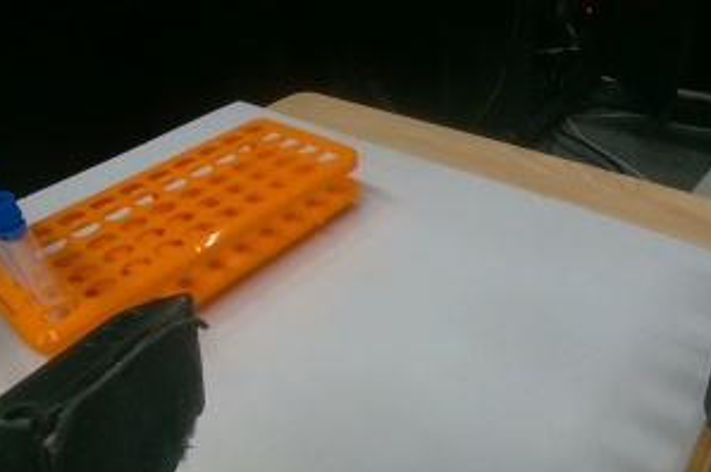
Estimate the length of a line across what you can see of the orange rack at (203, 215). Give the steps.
Real span ≈ 24.3 cm
Edges: (3, 317), (355, 152)
Span in pixels = √((355 - 3)² + (317 - 152)²) = 389 px
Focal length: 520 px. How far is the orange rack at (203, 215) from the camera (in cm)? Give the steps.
Depth = focal length × real span / span in pixels = 520 × 24.3 / 389 = 32.5 cm
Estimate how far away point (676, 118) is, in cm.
182.2
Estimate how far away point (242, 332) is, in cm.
32.2
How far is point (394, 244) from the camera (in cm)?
37.8
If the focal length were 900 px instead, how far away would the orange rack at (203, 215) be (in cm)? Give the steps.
Depth = focal length × real span / span in pixels = 900 × 24.3 / 389 = 56.2 cm
